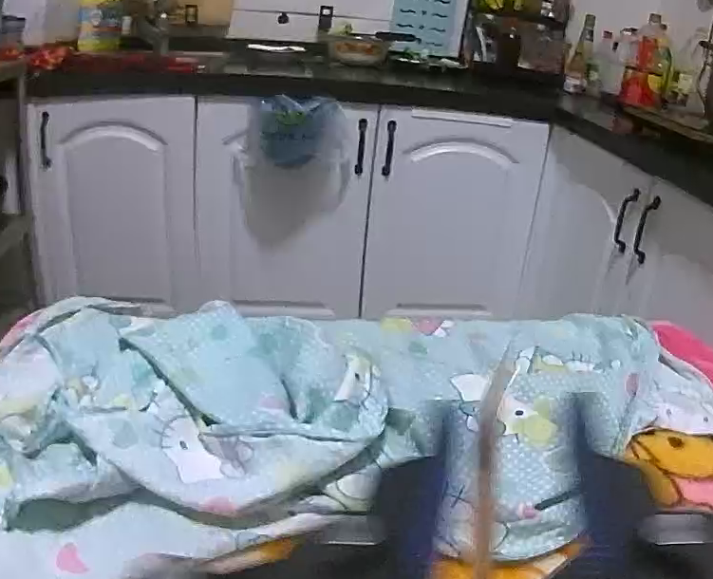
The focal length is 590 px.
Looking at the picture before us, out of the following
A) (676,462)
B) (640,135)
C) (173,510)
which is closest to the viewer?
(173,510)

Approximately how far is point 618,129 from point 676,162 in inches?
9.82

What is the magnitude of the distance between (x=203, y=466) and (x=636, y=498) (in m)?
0.361

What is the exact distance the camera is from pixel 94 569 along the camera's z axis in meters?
0.320

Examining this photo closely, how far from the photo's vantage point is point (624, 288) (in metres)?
0.995

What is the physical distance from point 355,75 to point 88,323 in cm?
93.8

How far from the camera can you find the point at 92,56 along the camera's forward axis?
1.191 metres

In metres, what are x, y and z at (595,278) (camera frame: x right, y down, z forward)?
(0.477, -0.022, 1.104)

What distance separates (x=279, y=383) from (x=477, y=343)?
0.241 meters

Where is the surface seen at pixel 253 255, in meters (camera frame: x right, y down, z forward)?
(-0.249, -0.079, 1.384)

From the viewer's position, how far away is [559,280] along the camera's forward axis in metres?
1.267

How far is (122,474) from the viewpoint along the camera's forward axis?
0.367 m

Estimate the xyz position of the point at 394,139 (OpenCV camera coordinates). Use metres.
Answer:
(0.078, -0.336, 1.285)

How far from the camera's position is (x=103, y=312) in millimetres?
586

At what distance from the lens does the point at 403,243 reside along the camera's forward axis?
1.404 m

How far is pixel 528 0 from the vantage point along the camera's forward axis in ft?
5.181

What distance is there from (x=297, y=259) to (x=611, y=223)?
0.727m

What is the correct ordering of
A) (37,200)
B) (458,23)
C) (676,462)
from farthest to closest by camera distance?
(458,23) → (37,200) → (676,462)

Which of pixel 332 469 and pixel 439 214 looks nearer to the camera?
pixel 332 469

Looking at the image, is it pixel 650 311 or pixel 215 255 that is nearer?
pixel 650 311

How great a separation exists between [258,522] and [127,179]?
109.1cm

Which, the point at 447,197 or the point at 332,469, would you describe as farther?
the point at 447,197

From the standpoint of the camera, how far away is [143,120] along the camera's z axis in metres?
1.214
